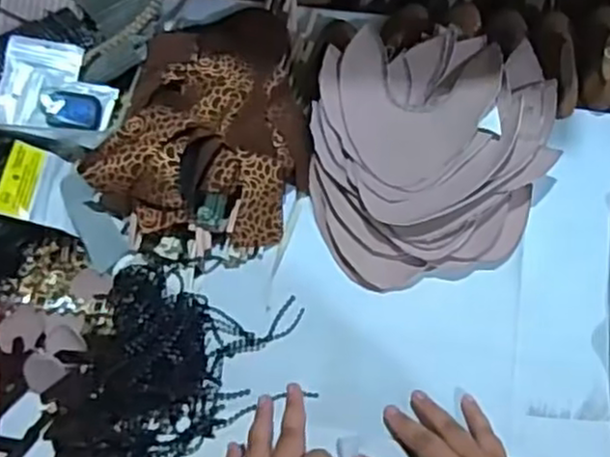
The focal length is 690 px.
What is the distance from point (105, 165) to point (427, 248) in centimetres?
30.4

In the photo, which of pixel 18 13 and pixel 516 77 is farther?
pixel 18 13

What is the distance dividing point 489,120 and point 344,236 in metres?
0.180

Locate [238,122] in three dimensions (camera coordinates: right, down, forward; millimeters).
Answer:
(-61, -101, 652)

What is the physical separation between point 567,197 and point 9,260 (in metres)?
0.540

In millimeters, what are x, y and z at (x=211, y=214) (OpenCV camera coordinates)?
(-86, -15, 663)

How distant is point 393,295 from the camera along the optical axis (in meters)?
0.651

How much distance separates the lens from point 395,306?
647 millimetres

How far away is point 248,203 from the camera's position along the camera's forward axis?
2.153 ft

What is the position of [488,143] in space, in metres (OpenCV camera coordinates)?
(0.173, -0.081, 0.627)

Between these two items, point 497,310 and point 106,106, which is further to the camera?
point 106,106

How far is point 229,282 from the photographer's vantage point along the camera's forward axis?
2.210ft

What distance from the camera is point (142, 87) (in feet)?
2.265

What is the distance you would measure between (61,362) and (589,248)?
19.57 inches

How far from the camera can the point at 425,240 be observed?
25.01 inches

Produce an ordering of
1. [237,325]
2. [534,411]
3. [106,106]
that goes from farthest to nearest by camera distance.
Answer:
[106,106]
[237,325]
[534,411]

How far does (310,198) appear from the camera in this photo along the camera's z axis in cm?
69.5

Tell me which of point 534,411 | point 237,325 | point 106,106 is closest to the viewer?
point 534,411

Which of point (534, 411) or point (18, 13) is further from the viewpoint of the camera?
point (18, 13)

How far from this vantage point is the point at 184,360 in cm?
63.2

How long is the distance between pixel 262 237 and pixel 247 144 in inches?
3.63

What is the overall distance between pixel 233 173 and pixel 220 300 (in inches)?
4.76

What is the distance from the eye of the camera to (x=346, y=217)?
667 millimetres
